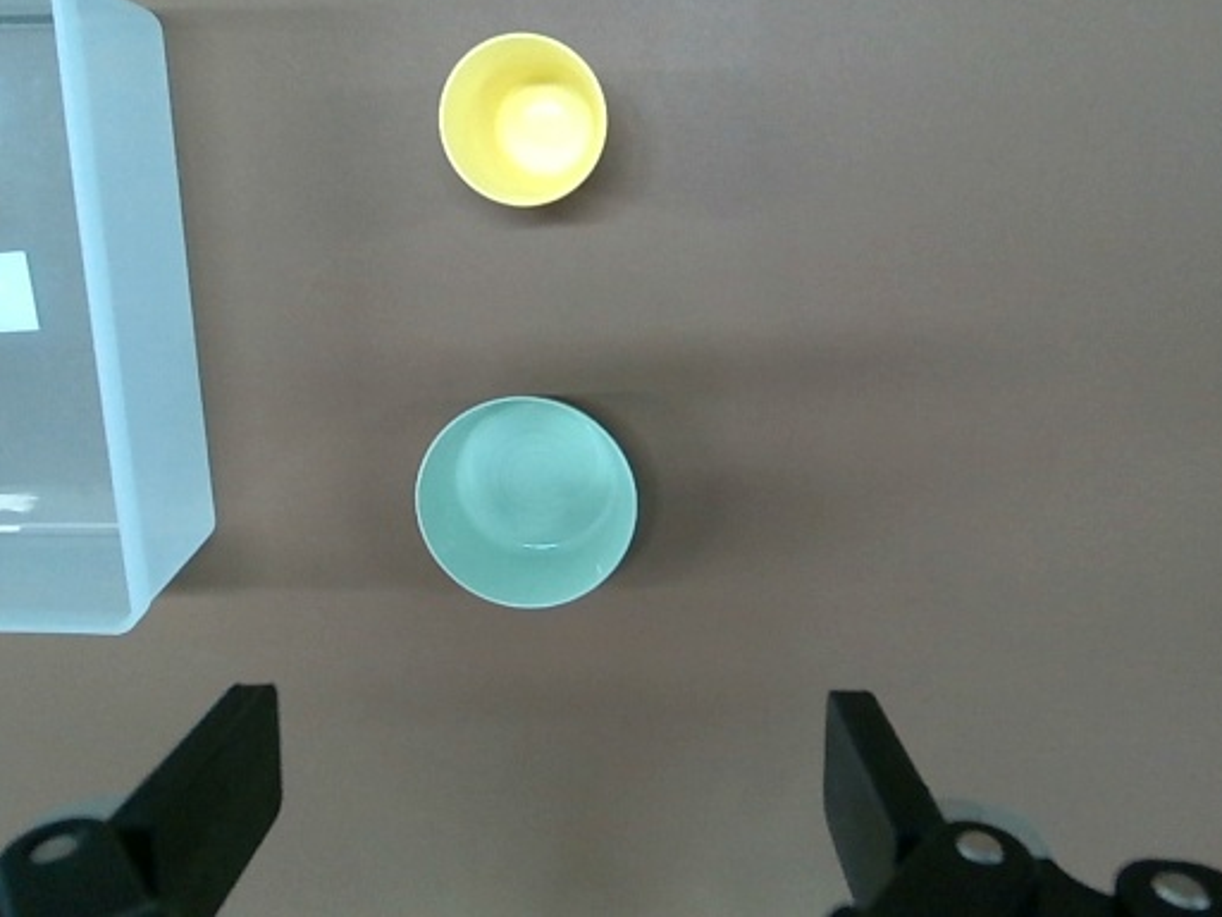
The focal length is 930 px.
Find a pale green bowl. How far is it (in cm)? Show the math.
Pixel: (526, 485)
Edges: (416, 502), (636, 502)
Size in the image = 636 - 416 = 220 px
True size ≈ 12.3 cm
Depth = focal length · true size / size in the image = 930 · 12.3 / 220 = 52.0 cm
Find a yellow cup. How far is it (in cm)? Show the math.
Pixel: (521, 103)
Edges: (522, 34), (522, 206)
Size in the image = 206 - 34 = 172 px
True size ≈ 8.7 cm
Depth = focal length · true size / size in the image = 930 · 8.7 / 172 = 47.0 cm
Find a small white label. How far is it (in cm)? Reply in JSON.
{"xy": [1, 273], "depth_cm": 53.1}
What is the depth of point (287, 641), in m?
0.576
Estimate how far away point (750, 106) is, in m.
0.494
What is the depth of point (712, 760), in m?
0.581
